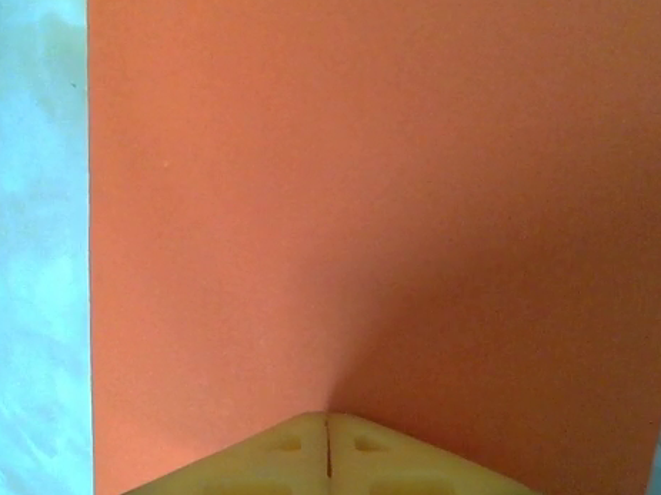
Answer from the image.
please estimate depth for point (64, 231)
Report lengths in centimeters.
Around 11cm.
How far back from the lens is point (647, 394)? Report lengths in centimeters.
Around 7cm.
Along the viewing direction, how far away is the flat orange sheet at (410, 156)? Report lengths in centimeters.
Around 8cm.
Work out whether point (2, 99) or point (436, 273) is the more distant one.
Point (2, 99).
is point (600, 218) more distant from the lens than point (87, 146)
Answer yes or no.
No.
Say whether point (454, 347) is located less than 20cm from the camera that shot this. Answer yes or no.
Yes.
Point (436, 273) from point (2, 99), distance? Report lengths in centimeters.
Around 10cm.
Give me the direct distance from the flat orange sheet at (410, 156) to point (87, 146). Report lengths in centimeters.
Around 6cm.
